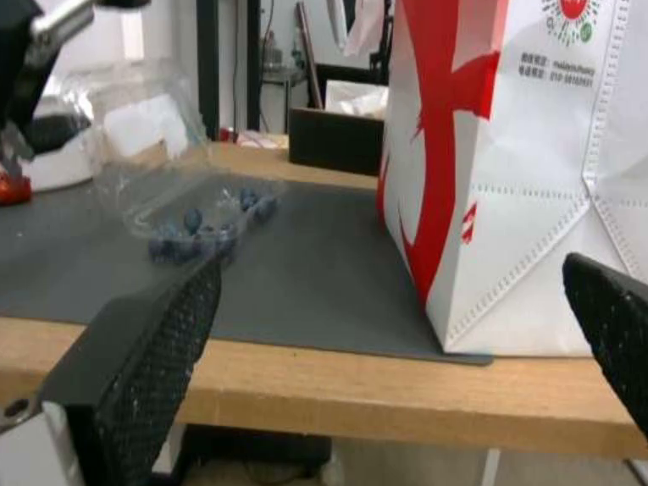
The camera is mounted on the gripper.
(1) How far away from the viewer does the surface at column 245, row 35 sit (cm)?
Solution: 138 centimetres
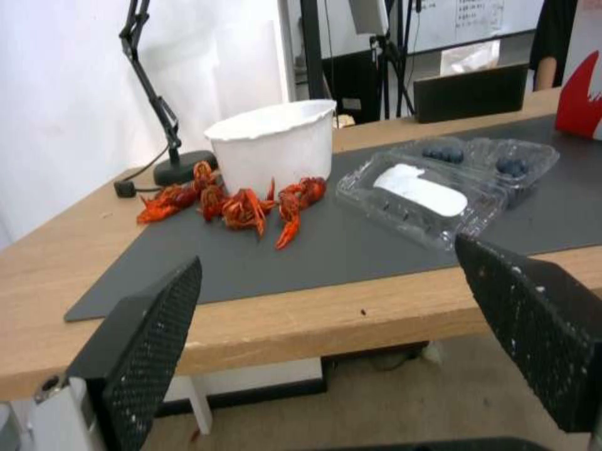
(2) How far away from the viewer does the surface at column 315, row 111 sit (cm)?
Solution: 59 centimetres
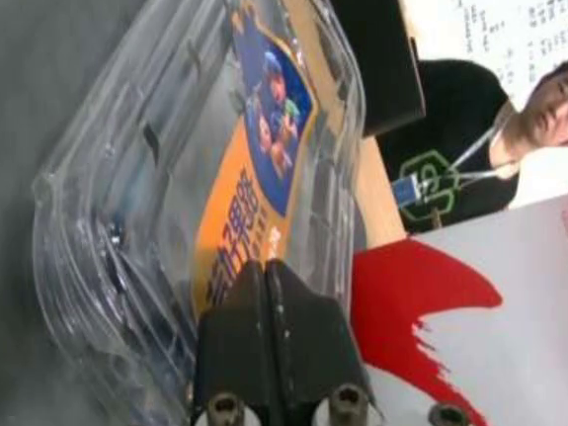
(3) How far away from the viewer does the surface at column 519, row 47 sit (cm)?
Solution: 265 centimetres
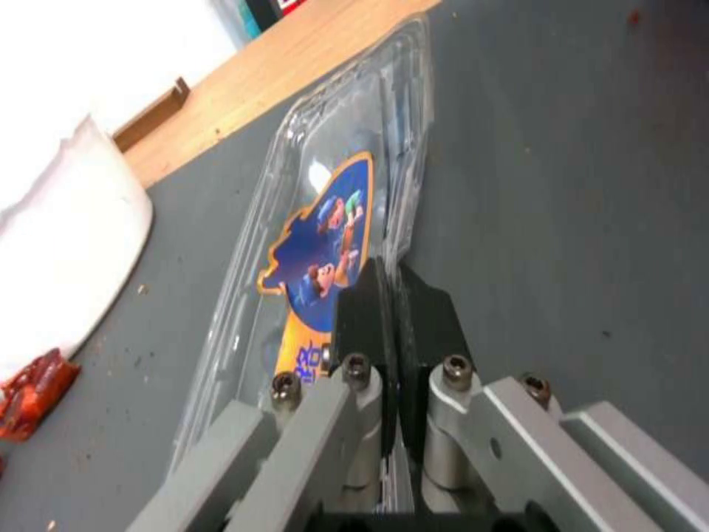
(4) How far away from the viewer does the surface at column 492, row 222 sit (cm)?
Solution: 16 centimetres
